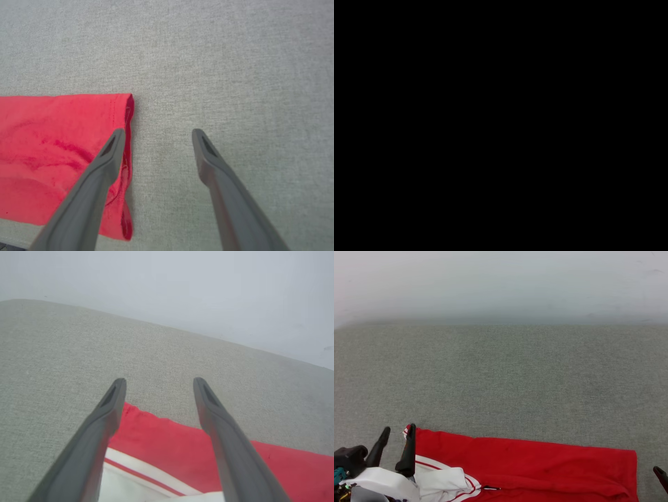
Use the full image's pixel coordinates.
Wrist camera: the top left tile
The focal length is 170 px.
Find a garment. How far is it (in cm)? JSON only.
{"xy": [22, 139], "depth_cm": 18.4}
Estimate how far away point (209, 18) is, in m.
0.17
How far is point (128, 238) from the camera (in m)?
0.15
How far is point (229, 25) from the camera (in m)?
0.17
